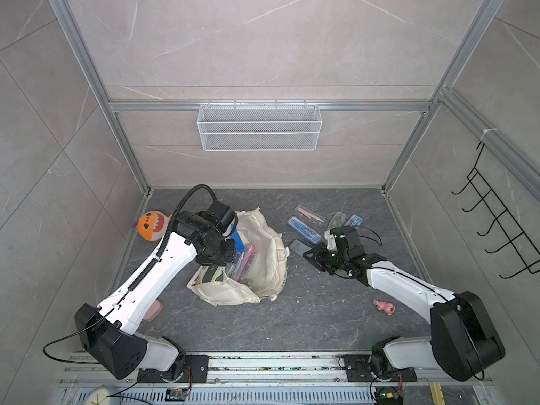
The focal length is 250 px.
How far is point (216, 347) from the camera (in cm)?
79.2
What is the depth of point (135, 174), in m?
1.160
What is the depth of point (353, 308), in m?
0.868
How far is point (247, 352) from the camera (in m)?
0.785
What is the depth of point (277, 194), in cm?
120.6
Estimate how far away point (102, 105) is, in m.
0.915
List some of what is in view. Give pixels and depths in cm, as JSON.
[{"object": "clear case pink compass set", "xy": [313, 215], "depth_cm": 111.6}, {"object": "small pink toy figure", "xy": [385, 307], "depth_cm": 84.2}, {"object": "white round clock", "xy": [99, 394], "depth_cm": 67.8}, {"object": "white wire mesh basket", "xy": [220, 130], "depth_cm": 102.4}]
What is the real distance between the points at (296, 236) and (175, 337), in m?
0.576
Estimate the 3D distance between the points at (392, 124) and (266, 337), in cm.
93.8
